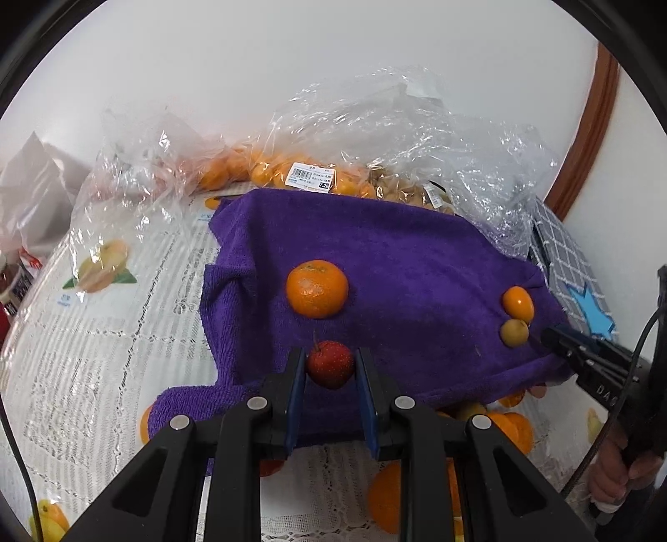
the large orange mandarin near [316, 287] width, estimated (cm) = 4.1
foreground pick, the small orange fruit near [517, 303] vs the large orange mandarin near [316, 287] = large orange mandarin
the purple cloth depth value (cm) = 23.4
